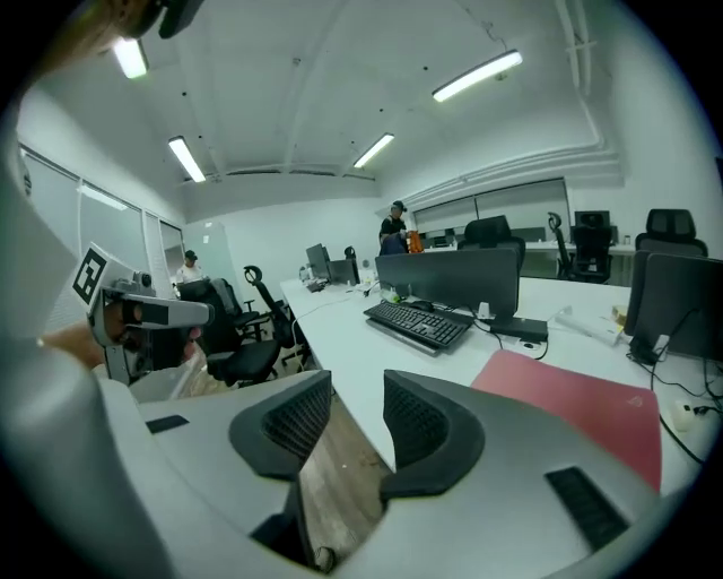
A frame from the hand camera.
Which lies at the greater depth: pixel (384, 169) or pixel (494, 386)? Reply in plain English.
Pixel (384, 169) is further away.
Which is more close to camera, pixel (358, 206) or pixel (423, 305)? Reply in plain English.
Pixel (423, 305), by the look of it.
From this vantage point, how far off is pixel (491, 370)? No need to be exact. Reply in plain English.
1 foot, roughly.
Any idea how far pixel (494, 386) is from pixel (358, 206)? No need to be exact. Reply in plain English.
Roughly 16 feet in a straight line.
